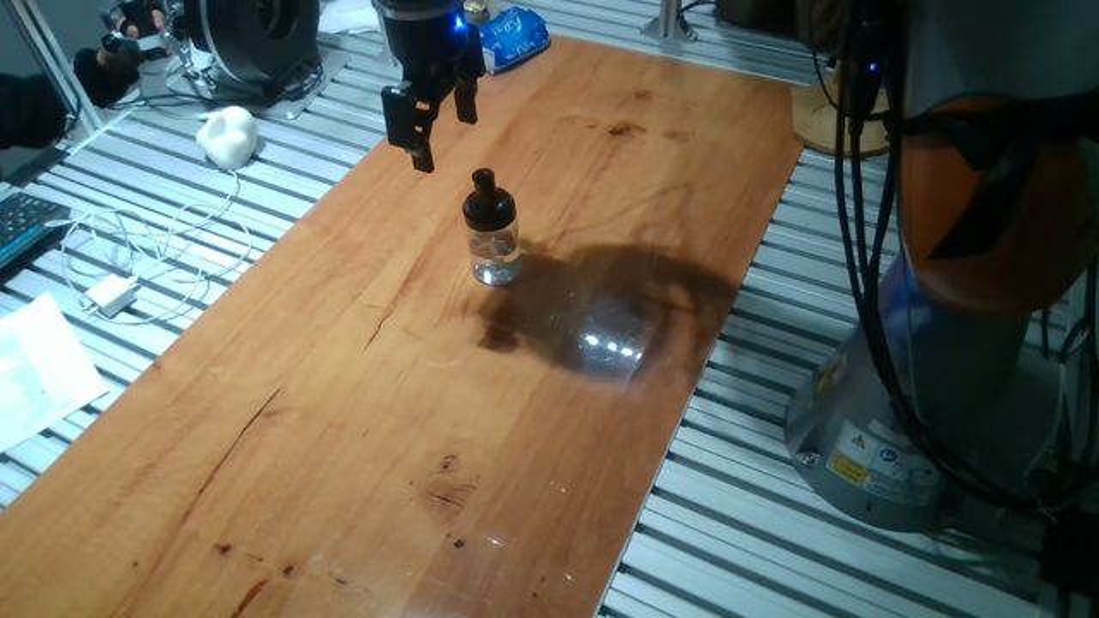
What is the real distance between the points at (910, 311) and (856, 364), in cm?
15.1
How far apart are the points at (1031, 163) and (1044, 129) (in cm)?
2.0
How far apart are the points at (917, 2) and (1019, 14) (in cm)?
5.7
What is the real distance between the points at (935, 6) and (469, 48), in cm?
47.2
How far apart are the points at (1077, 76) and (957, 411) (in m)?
0.30
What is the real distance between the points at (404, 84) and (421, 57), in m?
0.03
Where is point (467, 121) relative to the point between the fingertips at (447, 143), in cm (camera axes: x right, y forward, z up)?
1.9, 2.4, 2.9
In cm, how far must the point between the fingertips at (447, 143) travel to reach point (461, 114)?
4.4
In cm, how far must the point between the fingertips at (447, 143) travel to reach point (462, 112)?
4.4
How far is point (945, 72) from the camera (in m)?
0.47
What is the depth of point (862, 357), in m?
0.69
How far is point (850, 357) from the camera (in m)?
0.70
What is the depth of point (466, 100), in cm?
84.2
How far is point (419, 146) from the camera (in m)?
0.78
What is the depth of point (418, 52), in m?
0.72
